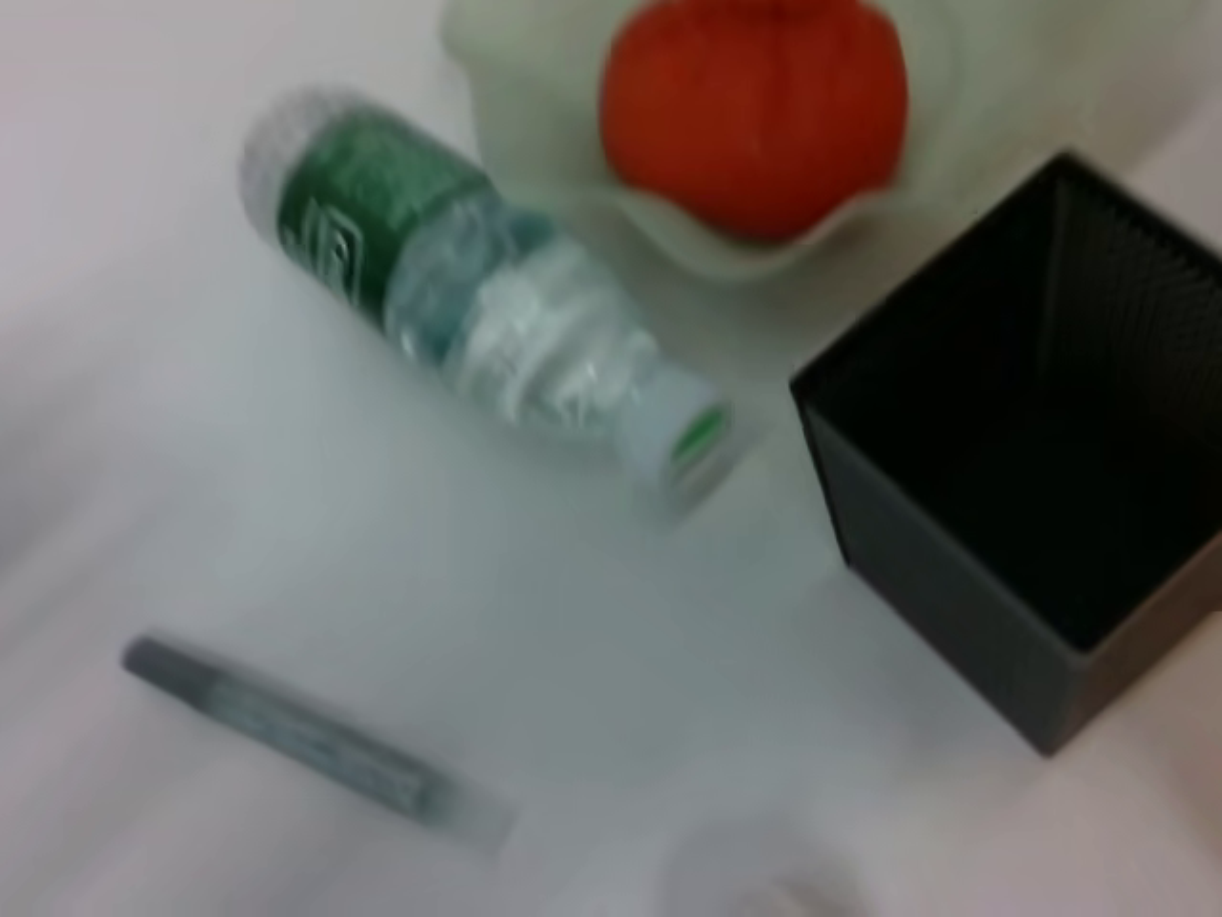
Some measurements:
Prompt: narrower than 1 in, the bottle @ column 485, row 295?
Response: no

